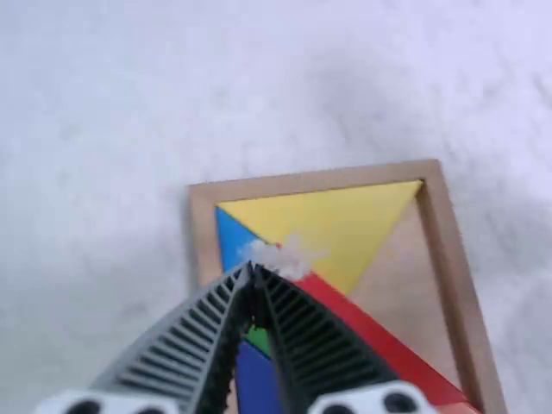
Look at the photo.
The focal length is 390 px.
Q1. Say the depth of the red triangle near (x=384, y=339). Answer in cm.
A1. 16.3 centimetres from the camera.

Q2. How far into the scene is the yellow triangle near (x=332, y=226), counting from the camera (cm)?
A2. Maybe 17.6 centimetres.

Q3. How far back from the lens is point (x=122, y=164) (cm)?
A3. About 18.2 centimetres.

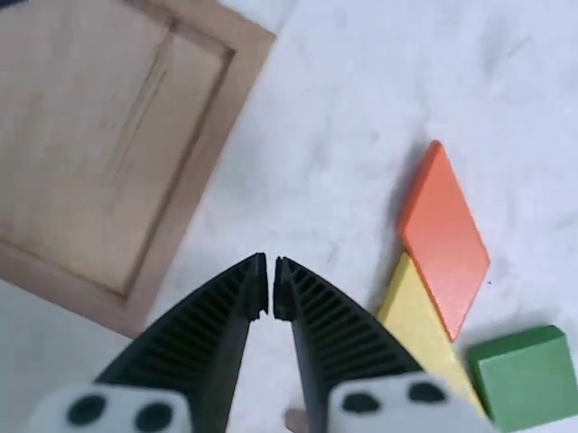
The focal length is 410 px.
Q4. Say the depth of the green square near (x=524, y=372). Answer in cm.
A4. 15.2 centimetres from the camera.

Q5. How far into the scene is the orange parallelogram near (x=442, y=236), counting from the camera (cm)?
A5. Maybe 14.4 centimetres.

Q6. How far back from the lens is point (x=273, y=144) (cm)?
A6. About 14.8 centimetres.

